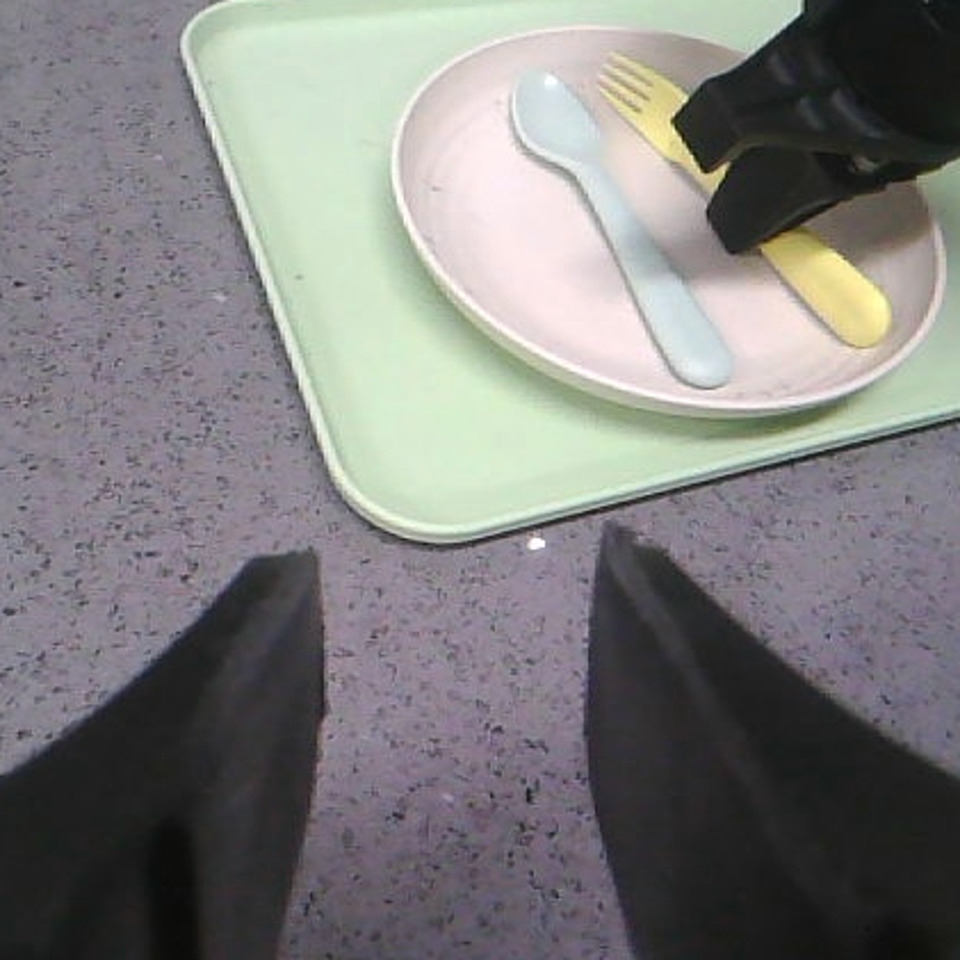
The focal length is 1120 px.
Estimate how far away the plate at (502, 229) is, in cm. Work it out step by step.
Actual size ≈ 19.3 cm
Edges: (442, 68), (867, 384)
Size in the image = √((867 - 442)² + (384 - 68)²) = 530 px
Distance = focal length × actual size / size in the image = 1120 × 19.3 / 530 = 40.8 cm
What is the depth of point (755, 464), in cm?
34.5
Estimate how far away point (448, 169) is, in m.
0.418
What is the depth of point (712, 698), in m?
0.083
